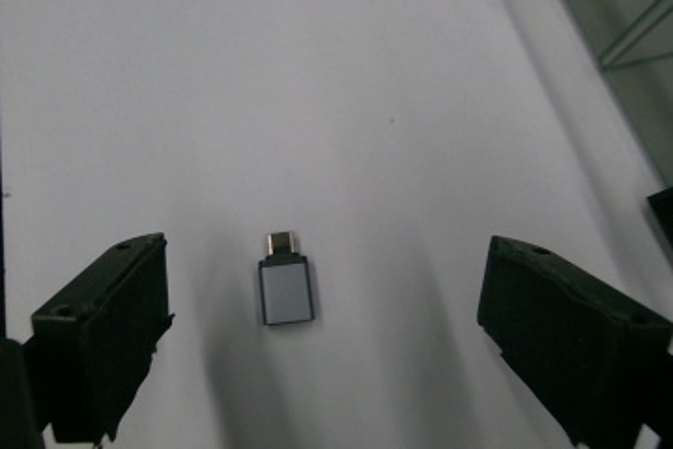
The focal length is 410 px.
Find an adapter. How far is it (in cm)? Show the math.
Position in the image: (285, 287)
Edges: (280, 232), (289, 321)
Apparent size = sqrt((289 - 280)^2 + (321 - 232)^2) = 89 px
Physical size: about 2.6 cm
Distance = focal length * physical size / apparent size = 410 * 2.6 / 89 = 12.0 cm
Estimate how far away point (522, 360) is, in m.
0.079
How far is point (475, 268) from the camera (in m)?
0.119
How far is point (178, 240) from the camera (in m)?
0.127
